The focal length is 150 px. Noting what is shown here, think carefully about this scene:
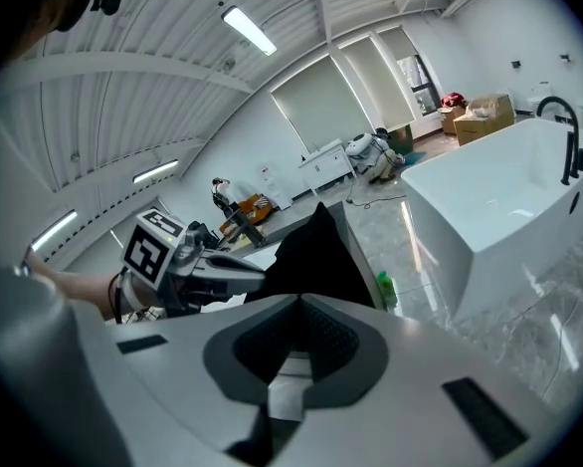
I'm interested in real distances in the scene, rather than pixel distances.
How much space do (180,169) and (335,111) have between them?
15.731 feet

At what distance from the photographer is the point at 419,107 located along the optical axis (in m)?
1.912

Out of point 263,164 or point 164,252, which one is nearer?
point 164,252

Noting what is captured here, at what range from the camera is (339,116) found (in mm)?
2582

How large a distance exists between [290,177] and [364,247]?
2854 mm

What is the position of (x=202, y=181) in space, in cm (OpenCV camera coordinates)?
(-282.0, -157.8, 418.1)

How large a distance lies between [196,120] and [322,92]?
111.89 inches

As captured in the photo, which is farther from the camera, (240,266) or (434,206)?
(434,206)

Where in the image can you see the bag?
[314,249]

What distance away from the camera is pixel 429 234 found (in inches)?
25.55

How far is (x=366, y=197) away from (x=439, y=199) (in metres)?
1.615

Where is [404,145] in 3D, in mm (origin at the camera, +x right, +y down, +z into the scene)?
(2136, -1636, 2112)

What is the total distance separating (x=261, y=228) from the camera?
2.140m

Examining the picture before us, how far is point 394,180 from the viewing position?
1821mm

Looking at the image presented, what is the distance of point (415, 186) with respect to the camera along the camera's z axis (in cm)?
60.4

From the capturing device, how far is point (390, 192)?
66.11 inches

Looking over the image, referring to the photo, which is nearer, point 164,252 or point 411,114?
point 164,252

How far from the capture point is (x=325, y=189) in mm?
3189
